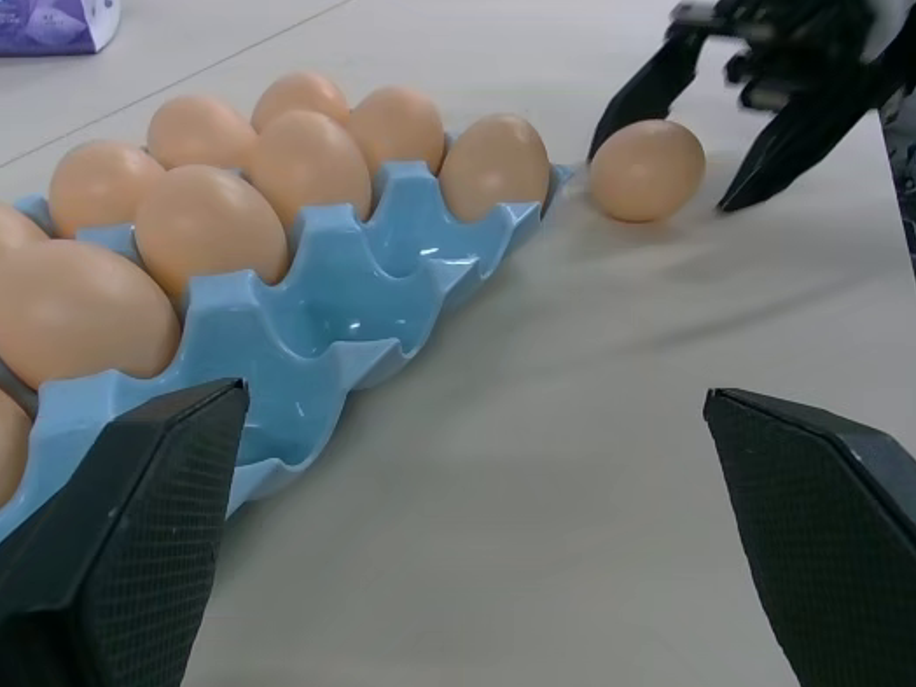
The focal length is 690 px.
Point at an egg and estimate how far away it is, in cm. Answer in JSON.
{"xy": [70, 312], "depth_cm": 15.7}
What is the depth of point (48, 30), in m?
0.448
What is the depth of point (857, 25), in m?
0.244
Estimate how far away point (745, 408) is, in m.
0.093
